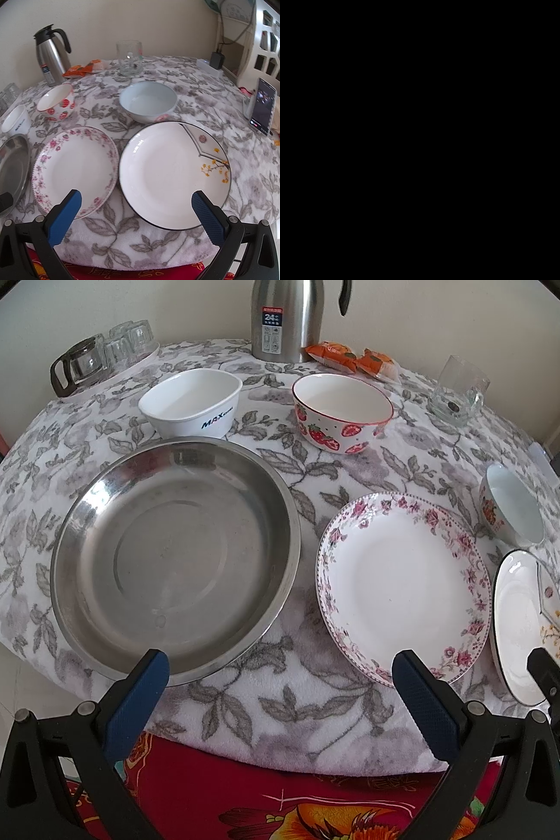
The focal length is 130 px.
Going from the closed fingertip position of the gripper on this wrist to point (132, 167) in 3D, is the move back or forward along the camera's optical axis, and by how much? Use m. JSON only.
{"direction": "forward", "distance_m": 0.080}

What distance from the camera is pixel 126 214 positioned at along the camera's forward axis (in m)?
0.176

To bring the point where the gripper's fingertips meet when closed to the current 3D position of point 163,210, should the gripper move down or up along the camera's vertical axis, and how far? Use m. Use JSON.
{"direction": "down", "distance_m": 0.056}

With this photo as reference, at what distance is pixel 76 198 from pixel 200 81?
0.455 m

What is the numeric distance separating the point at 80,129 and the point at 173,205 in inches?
8.73

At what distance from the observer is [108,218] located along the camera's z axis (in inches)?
6.77

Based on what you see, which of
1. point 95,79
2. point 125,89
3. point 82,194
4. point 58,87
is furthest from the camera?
point 95,79

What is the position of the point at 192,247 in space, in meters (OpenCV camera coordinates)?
(0.081, 0.156, 0.136)

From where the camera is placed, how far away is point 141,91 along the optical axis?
28.5cm

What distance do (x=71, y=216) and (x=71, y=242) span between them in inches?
5.51

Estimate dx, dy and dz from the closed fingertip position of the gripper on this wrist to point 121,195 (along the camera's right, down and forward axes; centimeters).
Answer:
(-2.5, 3.9, 6.7)

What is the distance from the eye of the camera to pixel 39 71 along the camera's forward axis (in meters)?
0.488

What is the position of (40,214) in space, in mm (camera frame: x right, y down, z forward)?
(-190, 136, 167)

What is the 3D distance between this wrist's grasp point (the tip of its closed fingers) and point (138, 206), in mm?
56

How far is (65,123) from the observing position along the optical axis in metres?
0.298

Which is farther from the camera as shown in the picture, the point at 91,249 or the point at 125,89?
the point at 125,89

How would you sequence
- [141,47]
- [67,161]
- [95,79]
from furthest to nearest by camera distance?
[95,79], [141,47], [67,161]

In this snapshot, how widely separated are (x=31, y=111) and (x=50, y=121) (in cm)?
16.6

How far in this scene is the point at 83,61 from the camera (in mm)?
518

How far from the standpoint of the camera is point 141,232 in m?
0.158

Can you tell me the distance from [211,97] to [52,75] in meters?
0.572

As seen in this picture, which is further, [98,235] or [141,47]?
[141,47]

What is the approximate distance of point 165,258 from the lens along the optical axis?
13.0 cm

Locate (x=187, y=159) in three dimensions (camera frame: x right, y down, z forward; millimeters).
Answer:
(84, 34, 223)

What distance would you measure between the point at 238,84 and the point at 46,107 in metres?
0.659

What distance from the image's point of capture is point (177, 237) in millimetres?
149

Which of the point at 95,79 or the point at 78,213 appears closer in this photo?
the point at 78,213
